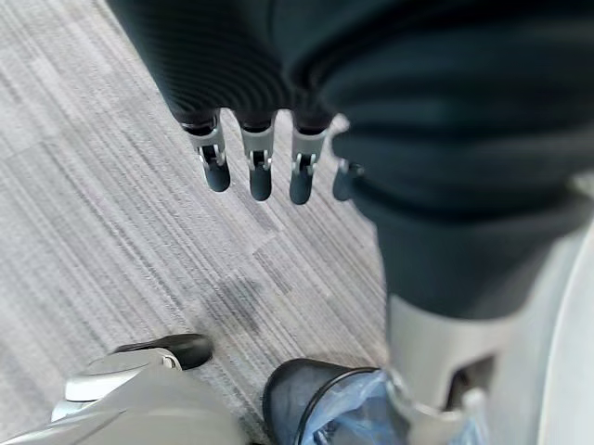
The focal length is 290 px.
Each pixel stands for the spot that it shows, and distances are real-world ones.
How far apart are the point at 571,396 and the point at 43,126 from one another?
987 mm

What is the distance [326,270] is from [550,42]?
0.628m

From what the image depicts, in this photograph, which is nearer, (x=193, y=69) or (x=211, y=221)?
(x=193, y=69)

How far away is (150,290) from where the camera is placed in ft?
1.784

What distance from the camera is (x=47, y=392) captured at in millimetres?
472

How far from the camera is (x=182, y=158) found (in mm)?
609

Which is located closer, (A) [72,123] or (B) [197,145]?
(B) [197,145]

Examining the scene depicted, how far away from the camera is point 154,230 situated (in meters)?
0.566

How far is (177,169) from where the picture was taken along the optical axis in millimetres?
602

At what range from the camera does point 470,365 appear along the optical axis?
79 mm

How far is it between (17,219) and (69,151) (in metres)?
0.150

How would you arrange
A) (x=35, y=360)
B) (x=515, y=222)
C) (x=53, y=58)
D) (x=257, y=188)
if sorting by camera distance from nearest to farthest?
(x=515, y=222) < (x=257, y=188) < (x=35, y=360) < (x=53, y=58)

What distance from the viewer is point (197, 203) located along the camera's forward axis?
23.62 inches

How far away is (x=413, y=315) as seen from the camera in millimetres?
73

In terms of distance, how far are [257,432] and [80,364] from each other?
0.333m

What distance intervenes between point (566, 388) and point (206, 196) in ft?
2.264

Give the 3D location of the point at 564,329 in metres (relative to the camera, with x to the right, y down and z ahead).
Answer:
(0.408, 0.141, 0.454)

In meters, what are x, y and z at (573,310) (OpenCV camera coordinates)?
(0.425, 0.112, 0.457)

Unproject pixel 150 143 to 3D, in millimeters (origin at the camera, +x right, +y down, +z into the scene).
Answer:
(-313, -197, 596)

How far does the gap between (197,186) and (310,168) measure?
49.7cm

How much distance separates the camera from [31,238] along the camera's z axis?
1.659 ft

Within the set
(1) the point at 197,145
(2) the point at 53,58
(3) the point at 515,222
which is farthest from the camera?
(2) the point at 53,58

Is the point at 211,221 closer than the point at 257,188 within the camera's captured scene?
No
